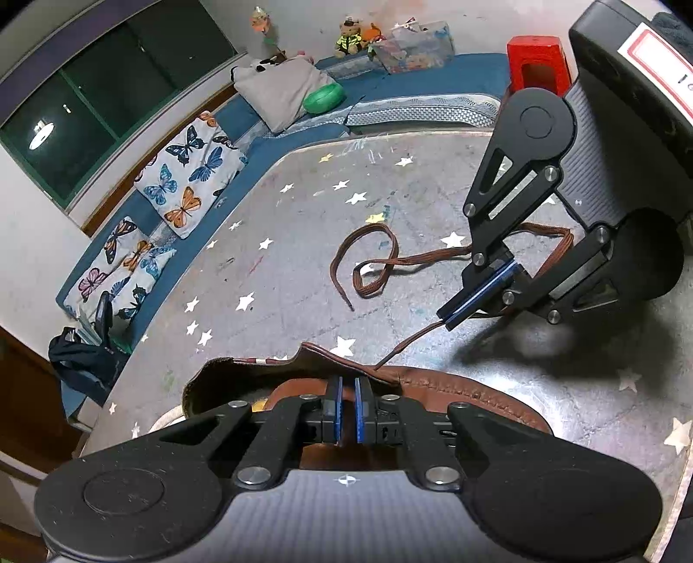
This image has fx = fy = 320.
> I want to know how far the spot at pixel (278, 419) is from the camera. Report lengths in inches. Format: JSON
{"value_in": 3.7}
> Do you have the table in sight? Format: JSON
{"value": true}
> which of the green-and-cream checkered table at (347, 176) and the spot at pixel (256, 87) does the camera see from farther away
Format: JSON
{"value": null}
